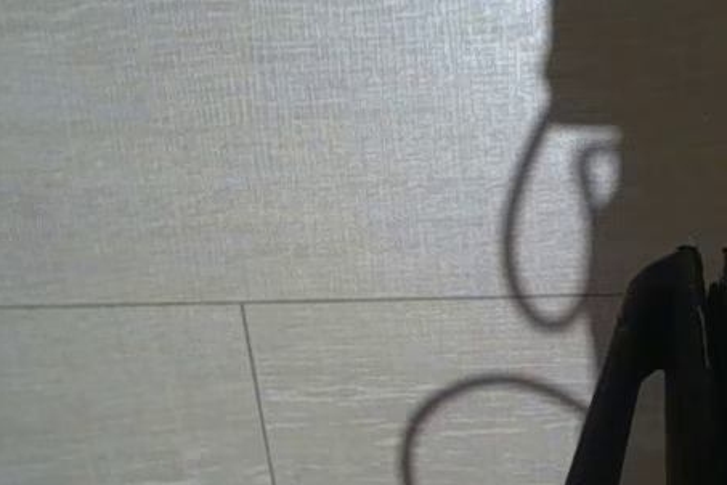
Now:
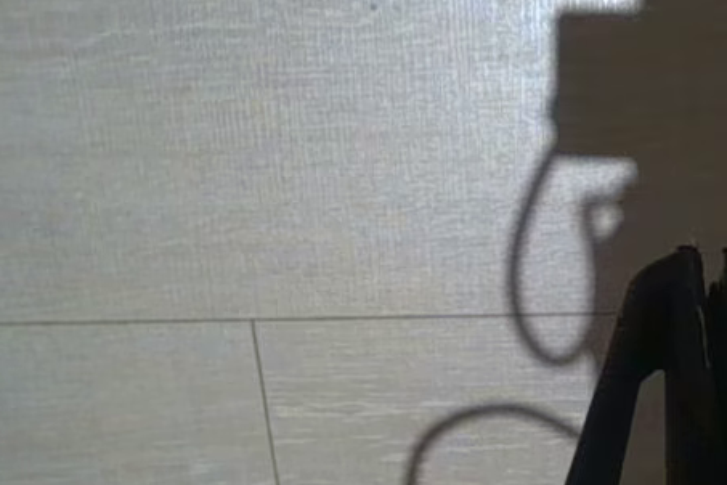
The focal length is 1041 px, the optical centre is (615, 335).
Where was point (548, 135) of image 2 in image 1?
[542, 98]
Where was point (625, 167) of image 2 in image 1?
[623, 134]
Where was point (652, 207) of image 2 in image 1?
[651, 188]
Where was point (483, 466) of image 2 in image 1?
[480, 450]
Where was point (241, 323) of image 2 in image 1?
[230, 306]
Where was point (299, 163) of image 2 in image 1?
[286, 141]
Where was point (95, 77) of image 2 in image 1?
[73, 53]
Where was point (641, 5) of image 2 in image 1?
out of view
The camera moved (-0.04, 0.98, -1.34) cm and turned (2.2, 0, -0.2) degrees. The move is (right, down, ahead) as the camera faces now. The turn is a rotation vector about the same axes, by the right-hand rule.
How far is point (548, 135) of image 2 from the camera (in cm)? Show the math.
Match in image 1: (542, 98)
Lens distortion: small
Corrected for the turn = (542, 98) rotated by (-2.2, 0, 0.2) degrees = (543, 139)
Disparity in x = 543 - 548 = -5 px, too small to triangulate
Estimated depth ~ 44.5 cm
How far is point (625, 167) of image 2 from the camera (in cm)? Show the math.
Match in image 1: (623, 134)
Lens distortion: small
Corrected for the turn = (623, 134) rotated by (-2.2, 0, 0.2) degrees = (624, 175)
Disparity in y = 175 - 167 = 8 px, too small to triangulate
Estimated depth ~ 45.0 cm
